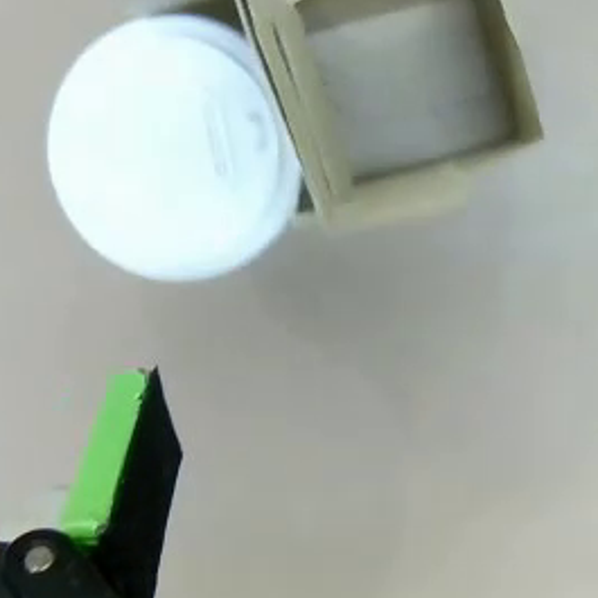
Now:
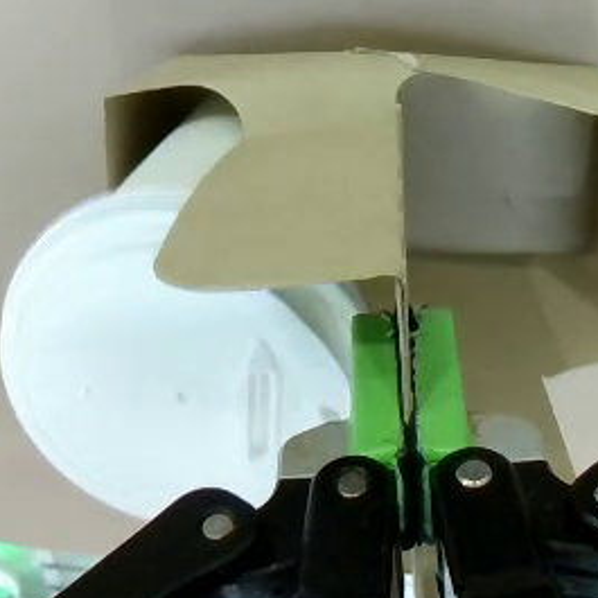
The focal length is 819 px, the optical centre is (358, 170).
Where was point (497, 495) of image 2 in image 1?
on the gripper
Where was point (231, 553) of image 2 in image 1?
on the gripper
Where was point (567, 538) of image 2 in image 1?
on the gripper
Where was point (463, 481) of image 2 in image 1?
on the gripper
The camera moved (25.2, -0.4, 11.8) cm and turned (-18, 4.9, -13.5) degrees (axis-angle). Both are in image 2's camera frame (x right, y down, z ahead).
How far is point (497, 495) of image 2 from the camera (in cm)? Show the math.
Match in image 1: it moves with the camera, so can't triangulate
Depth ≈ 10.3 cm
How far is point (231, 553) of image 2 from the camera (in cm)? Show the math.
Match in image 1: it moves with the camera, so can't triangulate
Depth ≈ 10.0 cm
